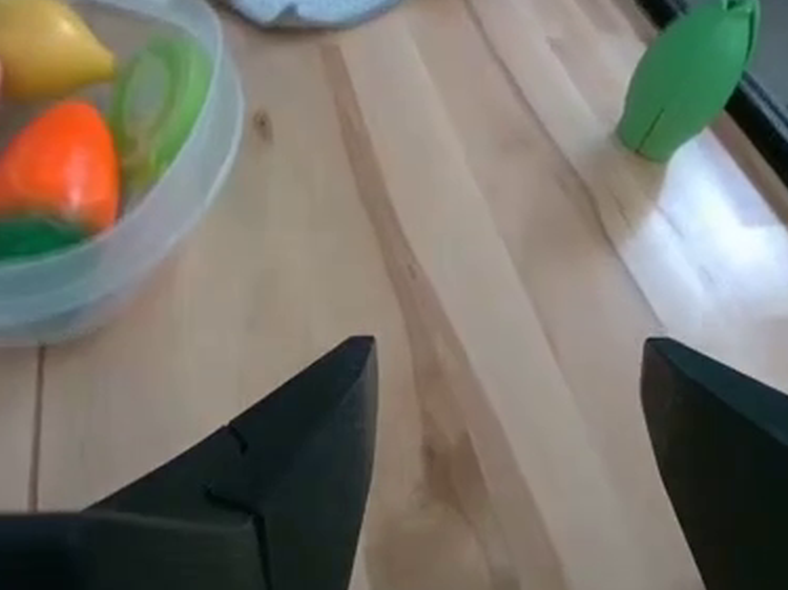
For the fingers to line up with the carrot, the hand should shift 0.137m left.
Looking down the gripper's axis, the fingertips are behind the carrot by 0.108m.
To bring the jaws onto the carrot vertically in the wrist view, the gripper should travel 0.002m up.
